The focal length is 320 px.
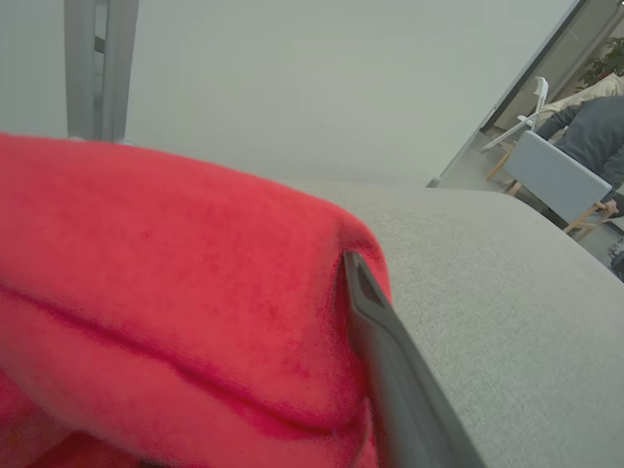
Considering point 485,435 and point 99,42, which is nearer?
point 485,435

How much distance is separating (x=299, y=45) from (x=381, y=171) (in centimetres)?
46.3

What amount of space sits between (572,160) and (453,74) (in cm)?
162.5

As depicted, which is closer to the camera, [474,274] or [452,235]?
[474,274]

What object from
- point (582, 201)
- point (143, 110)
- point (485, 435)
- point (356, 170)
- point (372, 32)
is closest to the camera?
point (485, 435)

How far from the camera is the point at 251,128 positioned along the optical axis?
0.62 meters

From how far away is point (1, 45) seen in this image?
14.09 inches

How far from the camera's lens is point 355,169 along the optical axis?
873 mm

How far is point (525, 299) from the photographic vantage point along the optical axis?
417 mm

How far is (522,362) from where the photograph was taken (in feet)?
1.05

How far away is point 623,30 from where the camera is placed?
3175 mm

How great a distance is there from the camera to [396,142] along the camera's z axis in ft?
2.85

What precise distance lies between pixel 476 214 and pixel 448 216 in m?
0.10

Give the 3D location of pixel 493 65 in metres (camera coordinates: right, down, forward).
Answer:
(0.465, -0.434, 0.826)

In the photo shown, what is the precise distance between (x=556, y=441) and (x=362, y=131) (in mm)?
666

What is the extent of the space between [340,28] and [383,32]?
98 mm

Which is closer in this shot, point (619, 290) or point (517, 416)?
point (517, 416)

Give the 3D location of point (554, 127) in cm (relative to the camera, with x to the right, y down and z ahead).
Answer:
(163.2, -72.0, 217.3)

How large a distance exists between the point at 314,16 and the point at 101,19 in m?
0.32

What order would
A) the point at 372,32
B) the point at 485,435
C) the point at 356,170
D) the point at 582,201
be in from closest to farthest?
the point at 485,435 → the point at 372,32 → the point at 356,170 → the point at 582,201

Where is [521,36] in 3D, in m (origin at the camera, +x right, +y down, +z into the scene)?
(0.525, -0.495, 0.800)

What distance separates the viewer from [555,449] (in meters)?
0.26

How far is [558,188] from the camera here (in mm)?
1964
